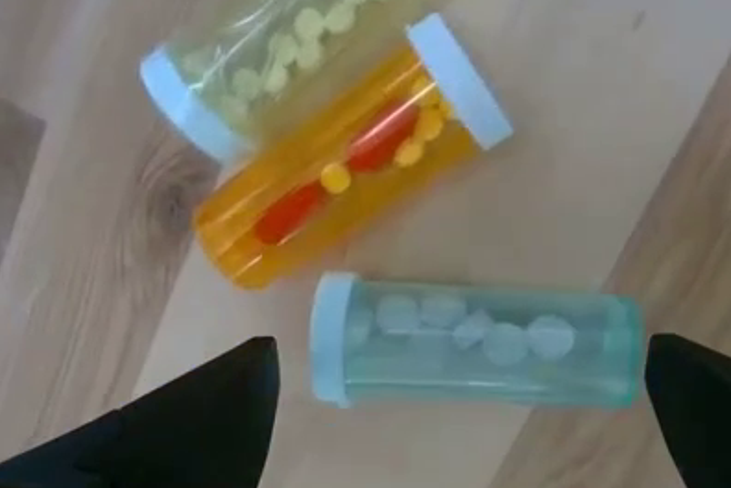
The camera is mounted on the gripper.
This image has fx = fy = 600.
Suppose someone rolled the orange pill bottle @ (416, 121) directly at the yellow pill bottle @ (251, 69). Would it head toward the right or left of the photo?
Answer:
Left.
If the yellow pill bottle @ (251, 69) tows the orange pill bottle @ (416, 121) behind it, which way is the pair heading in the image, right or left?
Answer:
Left.
